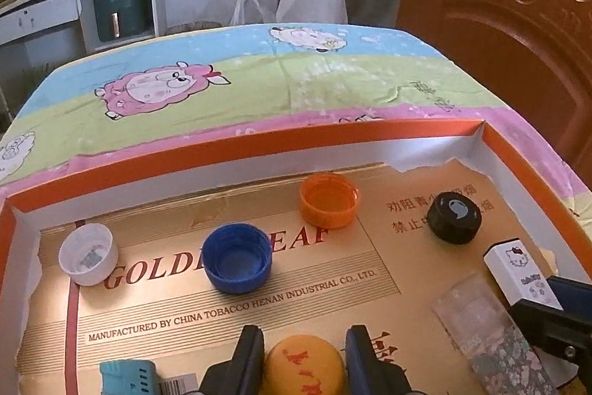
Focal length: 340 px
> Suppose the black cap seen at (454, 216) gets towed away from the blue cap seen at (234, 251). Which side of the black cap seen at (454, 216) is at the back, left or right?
left
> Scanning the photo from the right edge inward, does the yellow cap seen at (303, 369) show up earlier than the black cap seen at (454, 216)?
no
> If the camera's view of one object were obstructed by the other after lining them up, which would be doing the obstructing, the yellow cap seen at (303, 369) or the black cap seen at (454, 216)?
the yellow cap
